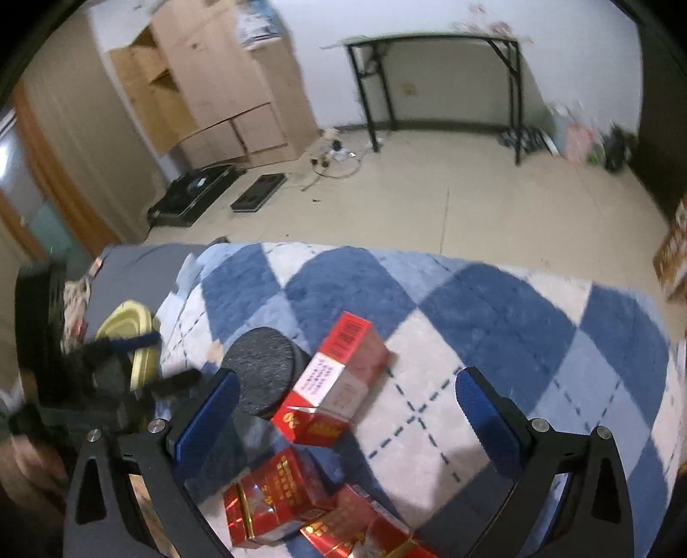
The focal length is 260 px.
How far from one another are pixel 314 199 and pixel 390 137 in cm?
80.6

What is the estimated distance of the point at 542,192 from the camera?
3.419 feet

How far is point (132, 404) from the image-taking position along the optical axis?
5.89 inches

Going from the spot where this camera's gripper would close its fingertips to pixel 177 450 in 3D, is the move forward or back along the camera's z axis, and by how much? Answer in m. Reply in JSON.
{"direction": "back", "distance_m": 0.071}

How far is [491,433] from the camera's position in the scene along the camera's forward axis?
0.07 meters

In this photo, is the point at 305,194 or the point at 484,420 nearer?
the point at 484,420

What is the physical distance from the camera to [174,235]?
155.7 cm

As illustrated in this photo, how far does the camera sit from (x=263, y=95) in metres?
1.32

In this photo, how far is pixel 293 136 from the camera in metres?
1.63

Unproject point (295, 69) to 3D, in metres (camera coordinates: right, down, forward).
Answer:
(-0.370, -1.658, 1.414)

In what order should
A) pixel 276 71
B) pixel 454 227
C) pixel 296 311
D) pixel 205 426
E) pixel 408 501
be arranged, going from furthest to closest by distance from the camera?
1. pixel 276 71
2. pixel 454 227
3. pixel 296 311
4. pixel 408 501
5. pixel 205 426

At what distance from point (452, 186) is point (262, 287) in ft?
3.95

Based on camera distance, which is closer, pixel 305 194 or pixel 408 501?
pixel 408 501

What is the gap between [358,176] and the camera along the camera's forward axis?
1412 mm

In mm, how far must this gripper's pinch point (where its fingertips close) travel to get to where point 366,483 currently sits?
122

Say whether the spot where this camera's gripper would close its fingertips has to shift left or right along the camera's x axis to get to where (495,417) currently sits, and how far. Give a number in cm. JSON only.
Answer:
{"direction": "right", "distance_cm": 5.1}

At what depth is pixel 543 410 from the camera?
0.15 meters

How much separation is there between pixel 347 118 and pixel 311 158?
19.53 inches

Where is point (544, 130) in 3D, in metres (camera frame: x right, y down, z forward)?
(1.387, -1.137, 1.184)

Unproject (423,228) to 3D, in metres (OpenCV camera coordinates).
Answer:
(0.333, -0.276, 1.082)

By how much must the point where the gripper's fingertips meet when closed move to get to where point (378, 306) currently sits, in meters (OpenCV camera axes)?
(0.031, -0.024, 0.127)

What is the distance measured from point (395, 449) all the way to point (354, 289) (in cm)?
16.3

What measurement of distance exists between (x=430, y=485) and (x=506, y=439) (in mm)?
137

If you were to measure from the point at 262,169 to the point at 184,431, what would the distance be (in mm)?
2052

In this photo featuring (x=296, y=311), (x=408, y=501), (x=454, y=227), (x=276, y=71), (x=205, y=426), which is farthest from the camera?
(x=276, y=71)

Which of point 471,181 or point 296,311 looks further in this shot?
point 471,181

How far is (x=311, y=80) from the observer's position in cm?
151.0
